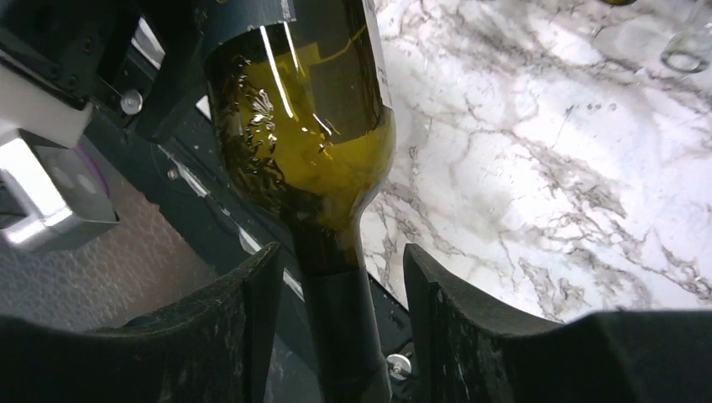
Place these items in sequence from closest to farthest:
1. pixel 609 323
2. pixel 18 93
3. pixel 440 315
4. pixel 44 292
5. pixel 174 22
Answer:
1. pixel 609 323
2. pixel 440 315
3. pixel 18 93
4. pixel 174 22
5. pixel 44 292

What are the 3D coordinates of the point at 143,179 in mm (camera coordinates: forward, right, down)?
(437, -259, -30)

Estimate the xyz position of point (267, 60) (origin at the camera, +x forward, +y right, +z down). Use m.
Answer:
(0.123, -0.031, -0.048)

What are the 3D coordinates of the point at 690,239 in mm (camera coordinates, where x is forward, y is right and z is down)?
(321, 296, 32)

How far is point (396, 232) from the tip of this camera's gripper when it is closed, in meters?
0.232

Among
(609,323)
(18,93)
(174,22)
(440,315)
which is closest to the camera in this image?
(609,323)

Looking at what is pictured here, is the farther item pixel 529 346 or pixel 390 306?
pixel 390 306

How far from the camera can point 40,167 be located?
5.07 inches

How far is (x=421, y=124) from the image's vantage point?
367 millimetres

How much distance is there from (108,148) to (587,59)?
0.536m

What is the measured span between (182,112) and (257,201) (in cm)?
9.0

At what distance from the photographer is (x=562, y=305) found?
0.345m

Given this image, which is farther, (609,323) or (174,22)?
(174,22)

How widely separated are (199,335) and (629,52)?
409 mm

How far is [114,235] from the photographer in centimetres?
44.9

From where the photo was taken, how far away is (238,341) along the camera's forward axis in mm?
88

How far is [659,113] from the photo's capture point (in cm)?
32.2

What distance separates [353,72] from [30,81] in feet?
0.387

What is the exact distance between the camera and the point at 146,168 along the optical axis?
435mm

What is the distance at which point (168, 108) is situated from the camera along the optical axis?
0.182 metres

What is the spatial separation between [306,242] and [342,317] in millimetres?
32

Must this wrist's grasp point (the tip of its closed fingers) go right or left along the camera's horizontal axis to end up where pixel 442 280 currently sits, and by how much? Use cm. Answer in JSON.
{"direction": "right", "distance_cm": 2.9}

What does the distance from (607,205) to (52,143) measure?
40.2cm

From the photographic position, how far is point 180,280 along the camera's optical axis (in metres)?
0.432

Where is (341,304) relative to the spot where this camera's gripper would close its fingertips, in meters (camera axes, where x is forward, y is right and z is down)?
(-0.011, -0.001, 0.019)

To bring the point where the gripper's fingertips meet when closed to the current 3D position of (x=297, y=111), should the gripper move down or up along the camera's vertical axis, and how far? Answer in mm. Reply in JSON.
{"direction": "up", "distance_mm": 51}

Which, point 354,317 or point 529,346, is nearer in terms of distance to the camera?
point 529,346
